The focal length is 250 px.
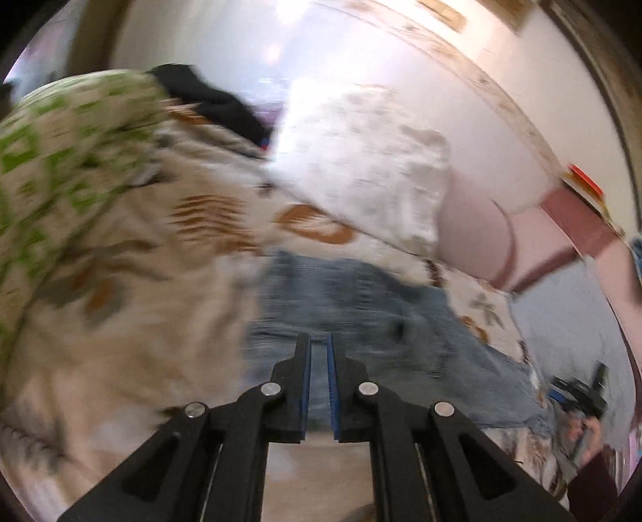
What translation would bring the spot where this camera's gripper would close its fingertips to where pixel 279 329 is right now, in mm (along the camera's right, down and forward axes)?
(-31, 10, 72)

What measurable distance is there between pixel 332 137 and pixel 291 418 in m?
0.449

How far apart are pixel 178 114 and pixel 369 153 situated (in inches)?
15.15

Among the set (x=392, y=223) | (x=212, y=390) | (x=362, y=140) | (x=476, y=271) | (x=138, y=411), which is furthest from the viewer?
(x=476, y=271)

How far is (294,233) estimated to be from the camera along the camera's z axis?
36.7 centimetres

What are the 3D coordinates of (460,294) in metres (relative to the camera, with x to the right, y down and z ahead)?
(0.333, 0.043, 0.504)

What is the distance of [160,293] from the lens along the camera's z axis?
20.0cm

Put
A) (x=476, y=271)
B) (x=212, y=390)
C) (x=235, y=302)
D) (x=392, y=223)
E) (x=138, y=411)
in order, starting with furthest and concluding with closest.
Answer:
(x=476, y=271)
(x=392, y=223)
(x=235, y=302)
(x=212, y=390)
(x=138, y=411)

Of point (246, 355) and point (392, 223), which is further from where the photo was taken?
point (392, 223)

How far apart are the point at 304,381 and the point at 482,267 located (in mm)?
744

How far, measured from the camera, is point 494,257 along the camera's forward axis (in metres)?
0.613

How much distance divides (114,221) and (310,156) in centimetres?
33.2

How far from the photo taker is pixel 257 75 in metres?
0.576

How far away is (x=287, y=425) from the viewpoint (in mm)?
61

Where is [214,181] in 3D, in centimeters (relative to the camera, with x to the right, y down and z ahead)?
(-16.7, -15.4, 35.9)

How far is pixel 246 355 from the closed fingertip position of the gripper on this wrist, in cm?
11.1

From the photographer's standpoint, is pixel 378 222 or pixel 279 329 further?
pixel 378 222

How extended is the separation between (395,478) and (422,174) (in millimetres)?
541

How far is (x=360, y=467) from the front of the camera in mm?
176

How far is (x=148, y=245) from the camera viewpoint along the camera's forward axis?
224 mm

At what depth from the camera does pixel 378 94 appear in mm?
430

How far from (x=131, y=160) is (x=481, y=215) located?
2.613ft

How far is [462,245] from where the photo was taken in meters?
0.586

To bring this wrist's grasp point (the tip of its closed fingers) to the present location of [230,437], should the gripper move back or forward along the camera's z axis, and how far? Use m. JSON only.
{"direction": "back", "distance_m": 0.080}

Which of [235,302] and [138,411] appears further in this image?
[235,302]

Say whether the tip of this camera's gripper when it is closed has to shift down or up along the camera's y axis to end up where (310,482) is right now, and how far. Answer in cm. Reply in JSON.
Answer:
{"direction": "down", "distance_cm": 13.5}

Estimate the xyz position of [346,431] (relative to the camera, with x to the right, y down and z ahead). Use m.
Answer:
(0.009, 0.044, 0.060)
